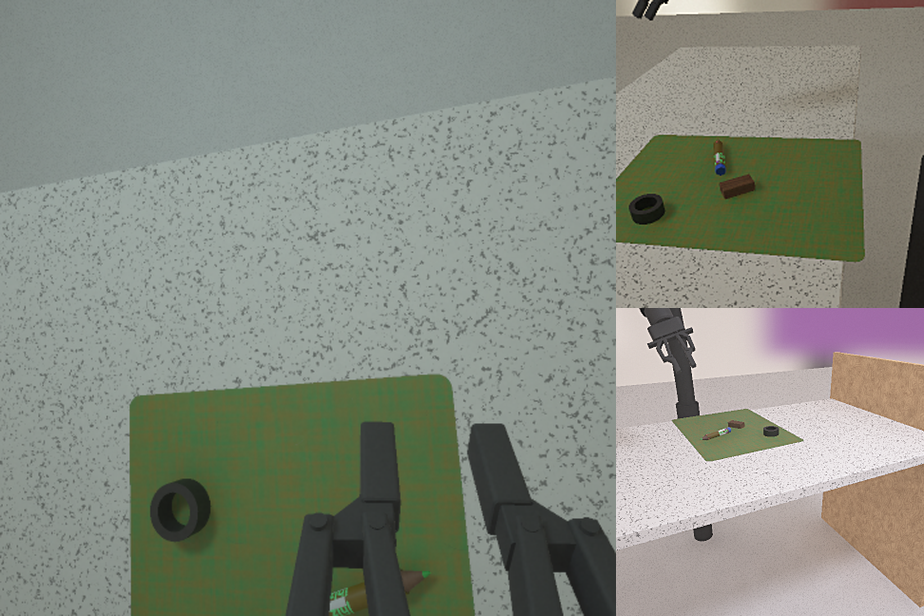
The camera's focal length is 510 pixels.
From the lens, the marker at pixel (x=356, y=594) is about 37.6 cm away.
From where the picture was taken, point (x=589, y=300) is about 35.2 cm away.
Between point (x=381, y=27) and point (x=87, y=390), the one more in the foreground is point (x=87, y=390).
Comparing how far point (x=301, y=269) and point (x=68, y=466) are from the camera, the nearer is point (x=301, y=269).
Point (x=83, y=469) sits 50.4 cm from the camera.
